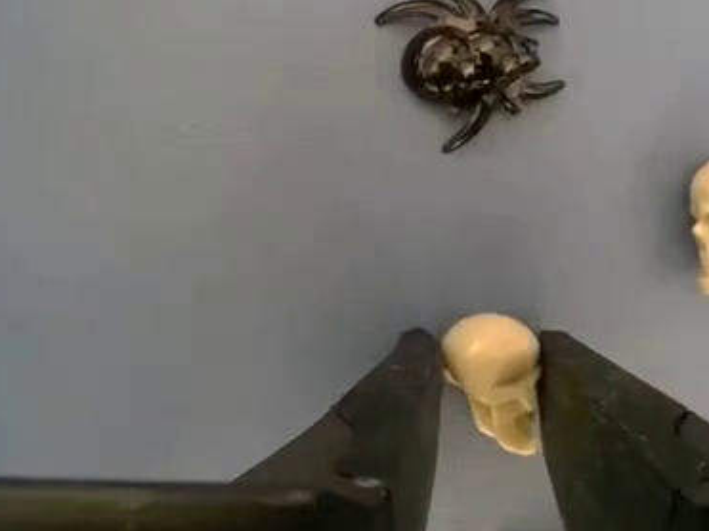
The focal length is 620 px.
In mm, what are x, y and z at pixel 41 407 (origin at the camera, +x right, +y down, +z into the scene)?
(-52, 24, 107)

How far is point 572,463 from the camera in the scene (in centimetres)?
8.2

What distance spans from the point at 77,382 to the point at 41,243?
0.078 feet

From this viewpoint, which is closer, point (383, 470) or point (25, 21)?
point (383, 470)

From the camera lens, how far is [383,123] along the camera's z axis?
10.3 cm

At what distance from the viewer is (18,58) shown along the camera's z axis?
0.100 meters

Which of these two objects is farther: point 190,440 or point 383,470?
point 190,440

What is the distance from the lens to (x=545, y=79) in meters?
0.103

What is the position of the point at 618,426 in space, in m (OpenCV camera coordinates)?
(0.029, 0.018, 0.067)

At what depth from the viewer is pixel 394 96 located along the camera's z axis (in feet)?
0.336

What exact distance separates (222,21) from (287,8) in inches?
0.42

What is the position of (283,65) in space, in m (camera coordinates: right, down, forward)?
(-0.011, -0.033, 0.101)

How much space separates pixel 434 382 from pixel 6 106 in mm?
79

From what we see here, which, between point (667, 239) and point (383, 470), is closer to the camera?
point (383, 470)

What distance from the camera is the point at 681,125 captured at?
10.4 centimetres

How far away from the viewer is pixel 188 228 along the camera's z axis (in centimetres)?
10.4

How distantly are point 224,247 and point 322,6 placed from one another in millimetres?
42

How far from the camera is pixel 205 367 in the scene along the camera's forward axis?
107 mm

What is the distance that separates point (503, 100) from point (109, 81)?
64mm

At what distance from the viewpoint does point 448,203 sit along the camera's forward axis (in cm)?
10.5

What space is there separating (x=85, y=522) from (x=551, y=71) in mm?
95
